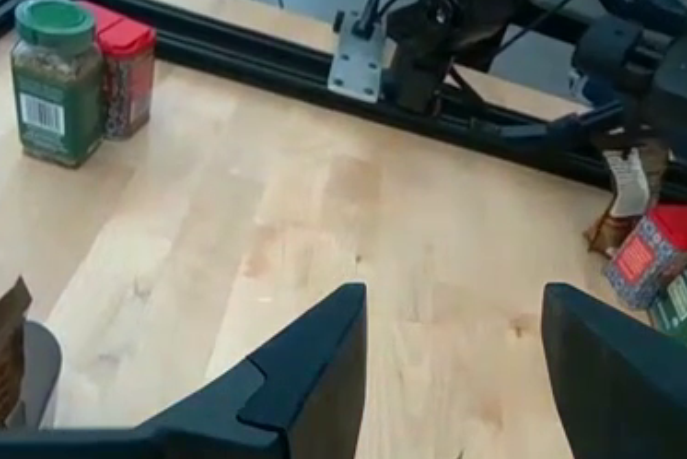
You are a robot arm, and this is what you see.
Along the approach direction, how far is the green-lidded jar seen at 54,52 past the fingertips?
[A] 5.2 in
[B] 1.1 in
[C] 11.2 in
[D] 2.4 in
[C] 11.2 in
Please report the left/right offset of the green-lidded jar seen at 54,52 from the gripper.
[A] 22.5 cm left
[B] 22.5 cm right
[A] 22.5 cm left
